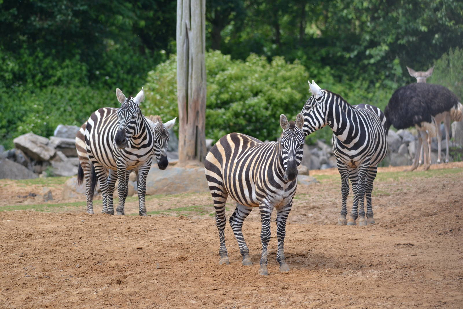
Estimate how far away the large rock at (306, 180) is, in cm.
6450.0
